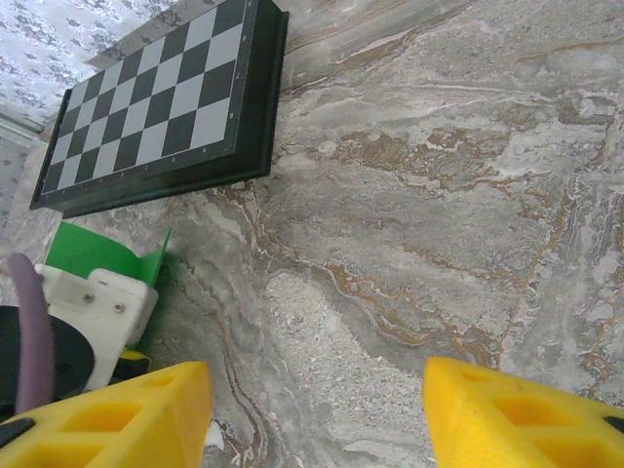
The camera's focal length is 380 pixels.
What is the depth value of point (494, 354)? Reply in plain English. The range from the camera to point (494, 354) is 0.199 metres.
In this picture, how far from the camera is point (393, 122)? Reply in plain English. From the lens, point (393, 122) is about 0.274 metres away.
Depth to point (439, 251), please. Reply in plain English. From where the picture was taken, point (439, 251) is about 0.230 metres away.
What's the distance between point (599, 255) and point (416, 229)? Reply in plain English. The segment joining point (599, 255) and point (416, 229) has a length of 0.095 metres.
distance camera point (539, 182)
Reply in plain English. Seen from the camera, point (539, 182) lies at a depth of 0.211 metres.
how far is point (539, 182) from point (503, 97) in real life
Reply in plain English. Point (539, 182) lies at a distance from point (503, 97) of about 0.062 metres.
